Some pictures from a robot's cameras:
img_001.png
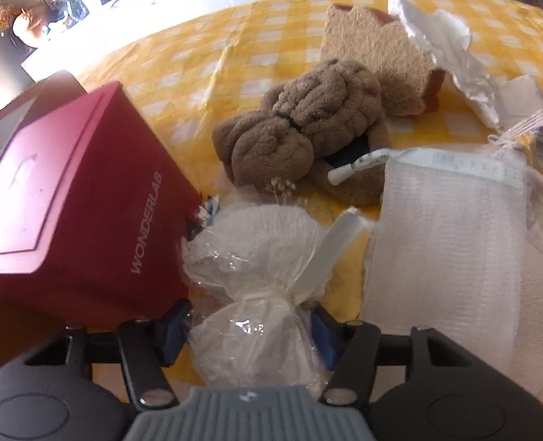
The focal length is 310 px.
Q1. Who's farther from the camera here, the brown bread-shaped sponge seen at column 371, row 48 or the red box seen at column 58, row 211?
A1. brown bread-shaped sponge

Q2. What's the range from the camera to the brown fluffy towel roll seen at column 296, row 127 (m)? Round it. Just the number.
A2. 0.20

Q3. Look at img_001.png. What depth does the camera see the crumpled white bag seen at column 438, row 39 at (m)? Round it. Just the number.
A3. 0.15

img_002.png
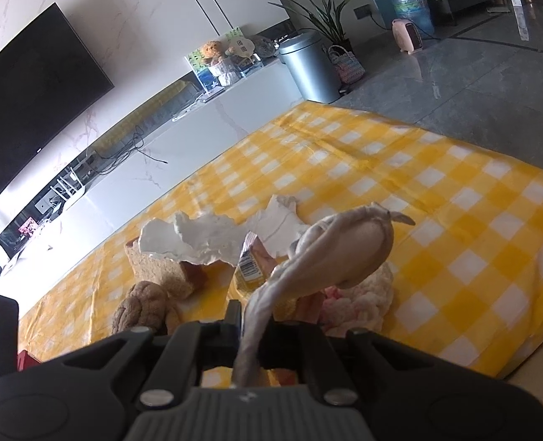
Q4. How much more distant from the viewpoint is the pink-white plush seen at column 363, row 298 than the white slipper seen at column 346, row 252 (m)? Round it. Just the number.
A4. 0.11

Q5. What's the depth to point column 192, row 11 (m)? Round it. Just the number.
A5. 1.50

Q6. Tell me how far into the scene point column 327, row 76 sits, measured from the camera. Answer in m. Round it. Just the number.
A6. 1.53

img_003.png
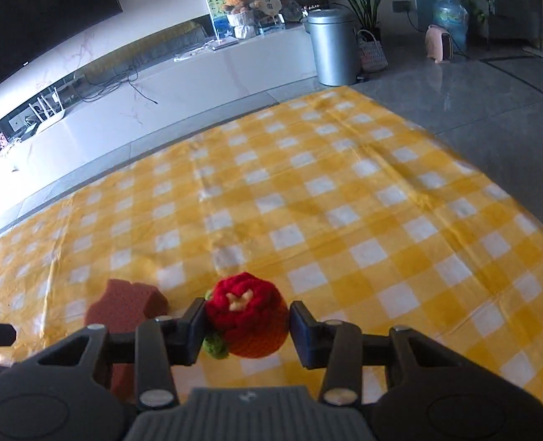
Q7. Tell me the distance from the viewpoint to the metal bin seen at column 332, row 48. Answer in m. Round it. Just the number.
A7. 1.34

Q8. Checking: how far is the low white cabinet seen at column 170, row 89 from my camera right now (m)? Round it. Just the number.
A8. 1.41

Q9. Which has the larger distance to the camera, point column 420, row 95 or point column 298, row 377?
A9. point column 420, row 95

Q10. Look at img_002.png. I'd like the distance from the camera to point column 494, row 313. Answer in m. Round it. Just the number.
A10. 0.18

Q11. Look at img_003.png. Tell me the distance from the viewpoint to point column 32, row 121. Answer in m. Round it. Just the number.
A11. 1.37

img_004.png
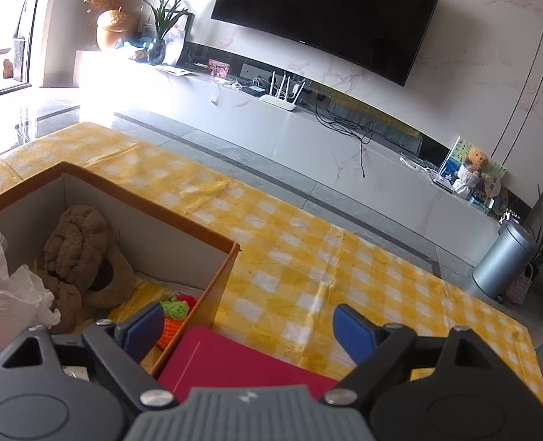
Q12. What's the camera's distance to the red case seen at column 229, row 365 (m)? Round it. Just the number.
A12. 0.16

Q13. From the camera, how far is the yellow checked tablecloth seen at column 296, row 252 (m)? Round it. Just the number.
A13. 0.45

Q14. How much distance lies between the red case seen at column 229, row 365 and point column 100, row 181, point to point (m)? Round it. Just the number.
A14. 0.21

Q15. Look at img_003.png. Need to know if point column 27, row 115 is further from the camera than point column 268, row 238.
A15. yes

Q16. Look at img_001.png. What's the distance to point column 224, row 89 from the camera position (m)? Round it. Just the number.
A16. 0.31

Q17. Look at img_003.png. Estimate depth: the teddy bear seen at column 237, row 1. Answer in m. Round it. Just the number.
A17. 1.34

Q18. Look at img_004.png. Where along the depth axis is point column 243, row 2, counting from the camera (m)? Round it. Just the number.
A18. 1.47

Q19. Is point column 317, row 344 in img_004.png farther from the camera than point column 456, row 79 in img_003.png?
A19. no

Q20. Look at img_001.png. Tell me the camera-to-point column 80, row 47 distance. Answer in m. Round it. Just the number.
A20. 1.54

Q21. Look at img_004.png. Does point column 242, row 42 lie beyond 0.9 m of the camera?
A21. yes

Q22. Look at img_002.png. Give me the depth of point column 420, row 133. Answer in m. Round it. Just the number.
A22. 0.37

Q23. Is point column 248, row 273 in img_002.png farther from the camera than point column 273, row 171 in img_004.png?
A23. no

